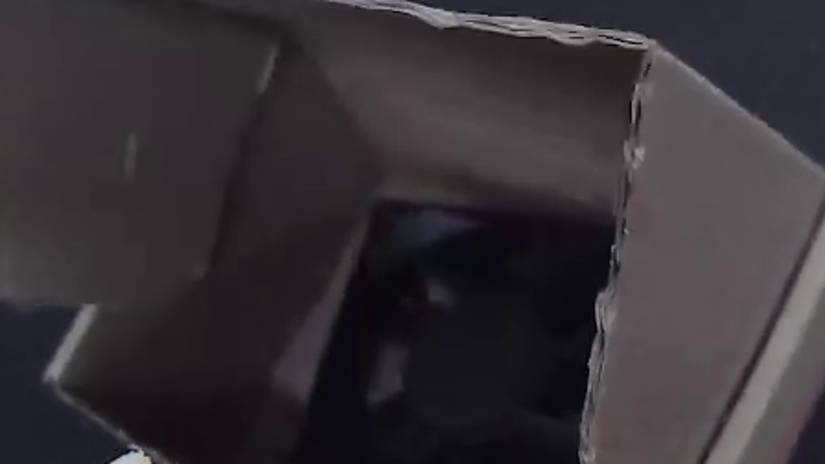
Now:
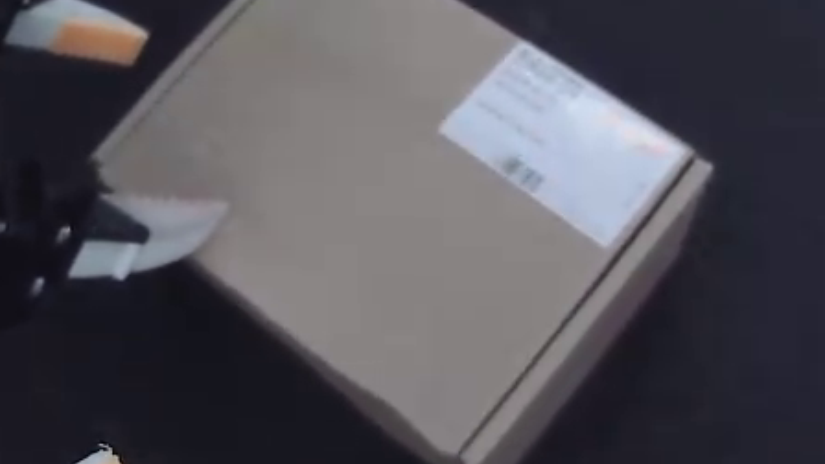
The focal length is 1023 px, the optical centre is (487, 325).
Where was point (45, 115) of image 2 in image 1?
[55, 326]
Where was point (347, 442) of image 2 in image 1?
out of view
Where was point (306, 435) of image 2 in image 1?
out of view
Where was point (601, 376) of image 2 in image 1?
out of view
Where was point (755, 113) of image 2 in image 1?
out of view
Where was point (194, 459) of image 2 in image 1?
out of view
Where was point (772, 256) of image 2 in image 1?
out of view
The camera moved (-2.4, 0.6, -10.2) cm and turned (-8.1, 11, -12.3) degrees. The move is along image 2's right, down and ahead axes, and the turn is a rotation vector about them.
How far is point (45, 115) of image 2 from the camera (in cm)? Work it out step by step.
Match in image 1: (55, 326)
Lens distortion: too large to triangulate
Depth: about 44.3 cm
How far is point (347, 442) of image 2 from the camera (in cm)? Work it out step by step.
Match in image 1: out of view, so can't triangulate
Depth: about 39.0 cm
